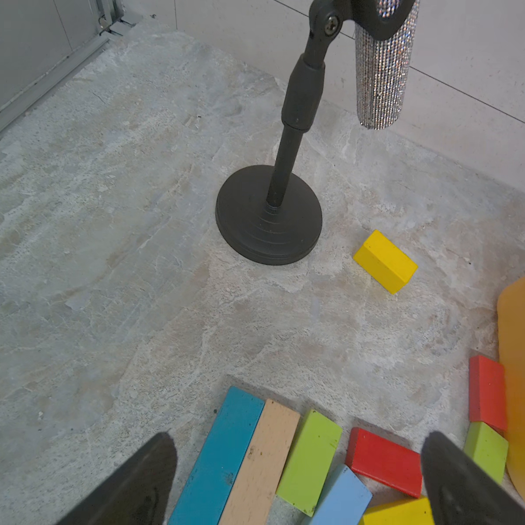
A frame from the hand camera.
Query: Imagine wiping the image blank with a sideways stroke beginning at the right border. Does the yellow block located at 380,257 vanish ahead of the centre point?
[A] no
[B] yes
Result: [B] yes
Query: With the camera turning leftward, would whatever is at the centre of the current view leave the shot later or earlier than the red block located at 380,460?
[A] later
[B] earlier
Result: [A] later
